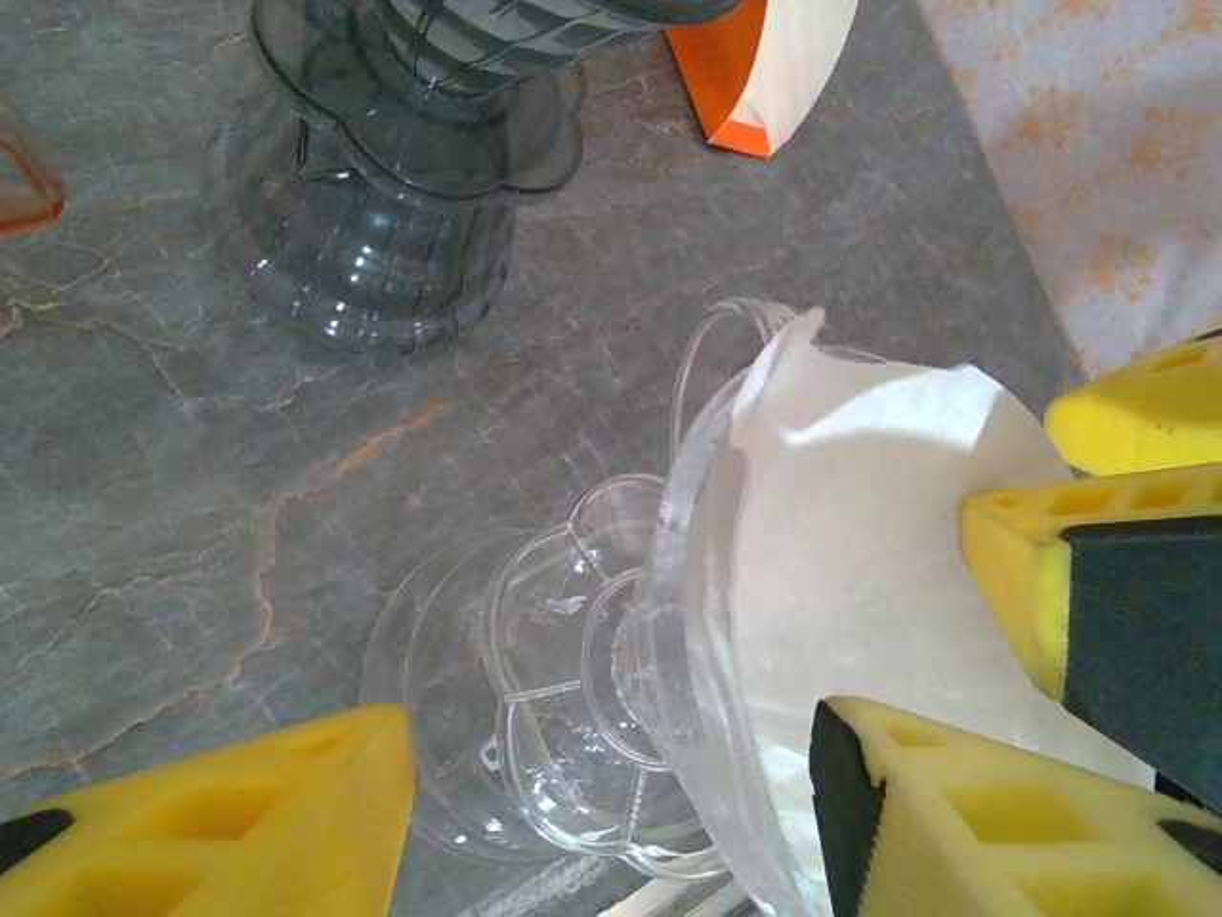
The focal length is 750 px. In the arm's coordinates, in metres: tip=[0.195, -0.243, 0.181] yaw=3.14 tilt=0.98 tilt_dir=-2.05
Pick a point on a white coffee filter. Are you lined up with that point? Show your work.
White coffee filter: at (898, 516)
Going straight down, the gripper lands at: (305, 752)
Offset right in the picture ≈ 0.069 m
Offset up in the picture ≈ 0.041 m
Picture right, in the arm's axes = (cos(yaw), sin(yaw)) = (cos(3.14), sin(3.14)) = (-1.000, 0.002)
Picture up, in the arm's axes = (-sin(yaw), cos(yaw)) = (-0.002, -1.000)
Move = offset right × picture right + offset up × picture up = 0.069 × (-1.000, 0.002) + 0.041 × (-0.002, -1.000) = (-0.069, -0.041) m
Goal = tip + move = (0.195, -0.243) + (-0.069, -0.041) = (0.126, -0.284) m
Length of the move = √((-0.069)² + (-0.041)²) = 0.080 m
Lined up (within 0.02 m)? 0.080 ≥ 0.02, so no
